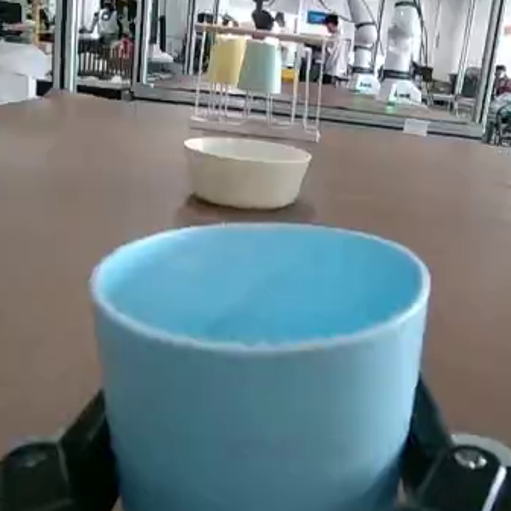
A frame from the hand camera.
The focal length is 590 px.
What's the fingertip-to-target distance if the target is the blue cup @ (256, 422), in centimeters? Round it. 6
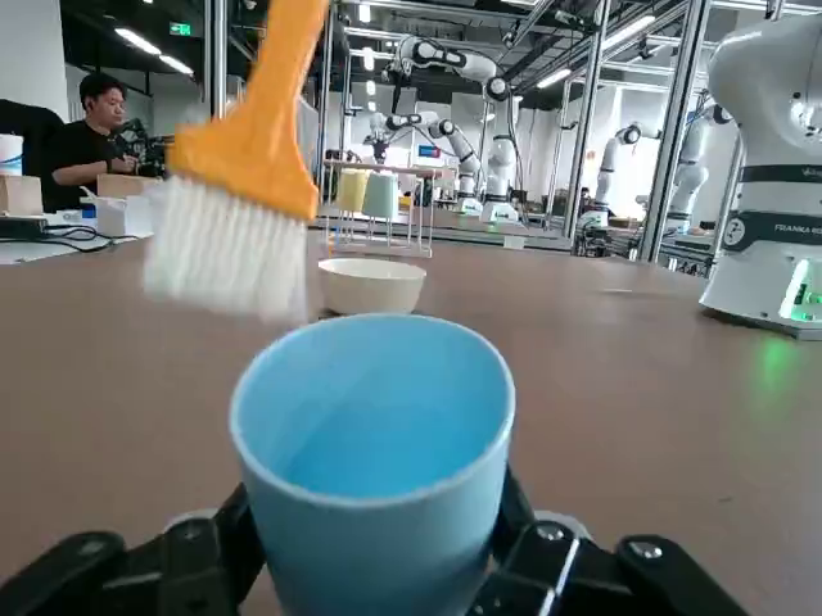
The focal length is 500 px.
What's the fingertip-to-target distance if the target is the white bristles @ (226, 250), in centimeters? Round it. 10
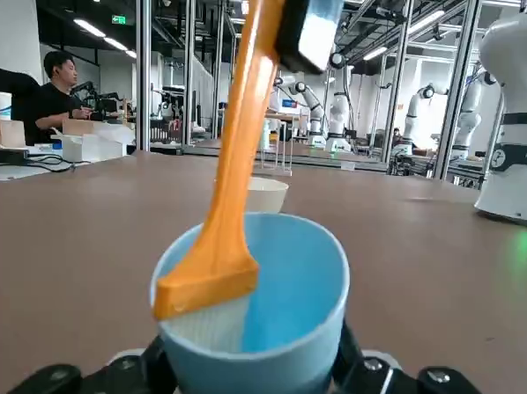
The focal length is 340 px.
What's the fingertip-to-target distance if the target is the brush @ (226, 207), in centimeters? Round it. 8
